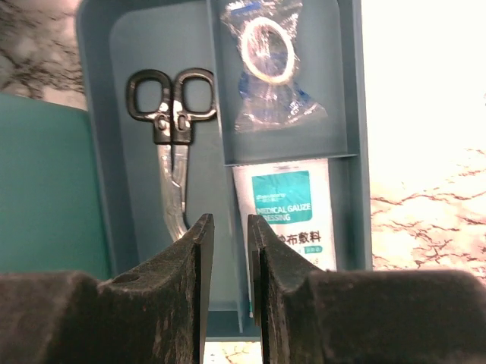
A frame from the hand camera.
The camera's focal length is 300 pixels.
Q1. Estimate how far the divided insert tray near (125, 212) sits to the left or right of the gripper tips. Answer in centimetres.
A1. Left by 7.2 cm.

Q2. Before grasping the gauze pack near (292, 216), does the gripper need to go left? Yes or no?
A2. No.

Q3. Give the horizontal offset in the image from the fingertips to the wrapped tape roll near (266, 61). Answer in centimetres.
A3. Right by 2.1 cm.

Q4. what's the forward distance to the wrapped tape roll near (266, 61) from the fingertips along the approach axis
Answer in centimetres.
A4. 8.5 cm.

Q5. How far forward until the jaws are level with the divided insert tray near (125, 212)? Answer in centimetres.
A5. 3.2 cm.

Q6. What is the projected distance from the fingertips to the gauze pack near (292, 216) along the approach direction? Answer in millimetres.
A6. 22 mm.

